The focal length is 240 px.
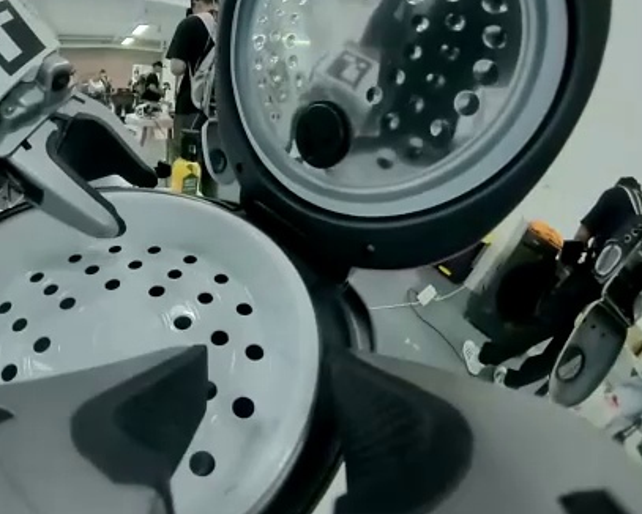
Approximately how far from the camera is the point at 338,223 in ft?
0.50

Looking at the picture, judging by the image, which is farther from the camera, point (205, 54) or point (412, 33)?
point (205, 54)

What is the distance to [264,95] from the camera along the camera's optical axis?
162 mm

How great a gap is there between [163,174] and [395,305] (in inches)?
83.33

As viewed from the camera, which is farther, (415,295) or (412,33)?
(415,295)

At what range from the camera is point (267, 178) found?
0.18m

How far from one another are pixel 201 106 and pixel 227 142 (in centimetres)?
132.4

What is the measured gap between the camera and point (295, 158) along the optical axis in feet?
0.54

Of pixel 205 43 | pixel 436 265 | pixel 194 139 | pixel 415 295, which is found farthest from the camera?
pixel 436 265

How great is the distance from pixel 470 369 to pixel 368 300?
33.12 inches

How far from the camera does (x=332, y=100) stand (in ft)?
0.45

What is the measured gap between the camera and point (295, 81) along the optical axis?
0.14m

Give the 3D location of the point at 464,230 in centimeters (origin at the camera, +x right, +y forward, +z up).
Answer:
(7.3, 11.4, 1.2)

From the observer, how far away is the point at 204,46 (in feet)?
2.87

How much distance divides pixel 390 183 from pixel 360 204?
22 millimetres

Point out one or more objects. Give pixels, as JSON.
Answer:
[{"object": "tray", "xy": [82, 309]}]

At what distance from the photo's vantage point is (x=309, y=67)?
133mm

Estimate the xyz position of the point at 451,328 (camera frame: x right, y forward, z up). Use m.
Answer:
(0.993, 1.725, -0.543)
